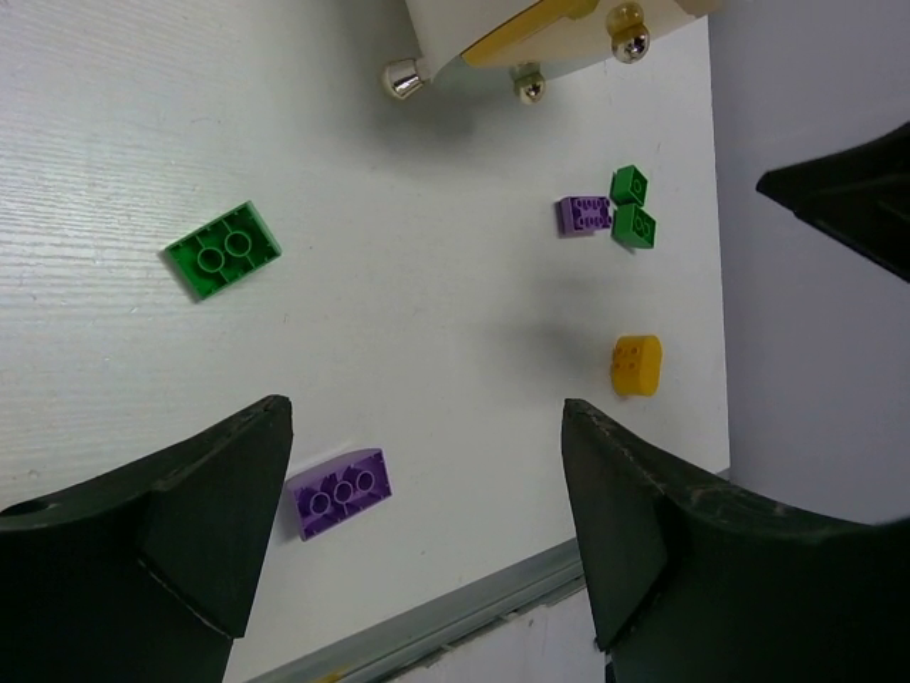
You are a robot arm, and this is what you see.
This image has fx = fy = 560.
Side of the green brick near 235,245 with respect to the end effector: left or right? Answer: left
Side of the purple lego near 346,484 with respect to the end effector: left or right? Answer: left
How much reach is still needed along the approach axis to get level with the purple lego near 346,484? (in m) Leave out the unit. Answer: 0.066
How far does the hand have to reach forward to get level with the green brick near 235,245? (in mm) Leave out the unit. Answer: 145
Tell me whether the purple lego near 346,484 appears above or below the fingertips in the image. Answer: below
